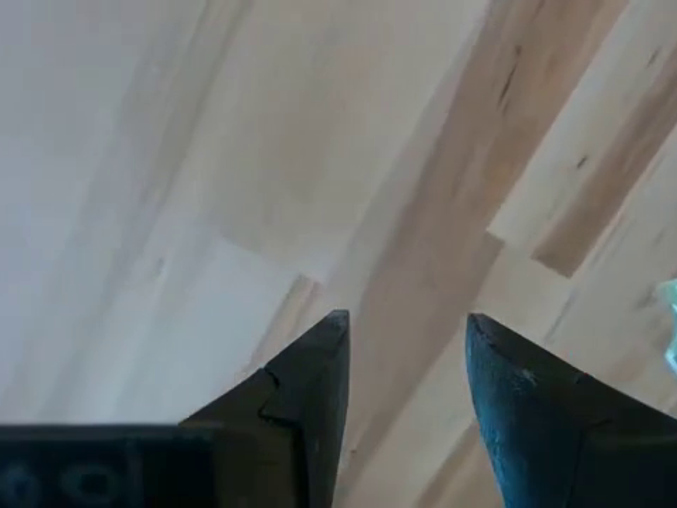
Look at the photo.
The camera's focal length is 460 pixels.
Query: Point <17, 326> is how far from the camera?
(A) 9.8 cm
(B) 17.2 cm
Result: B
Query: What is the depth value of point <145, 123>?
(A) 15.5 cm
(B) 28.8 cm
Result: A
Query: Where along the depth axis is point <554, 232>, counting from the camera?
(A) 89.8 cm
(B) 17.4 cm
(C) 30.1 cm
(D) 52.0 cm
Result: B
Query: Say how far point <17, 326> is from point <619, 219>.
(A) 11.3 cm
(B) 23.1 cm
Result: B
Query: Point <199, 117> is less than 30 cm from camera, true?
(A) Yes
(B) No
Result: A
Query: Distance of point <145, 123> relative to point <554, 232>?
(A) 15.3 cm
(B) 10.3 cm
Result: A
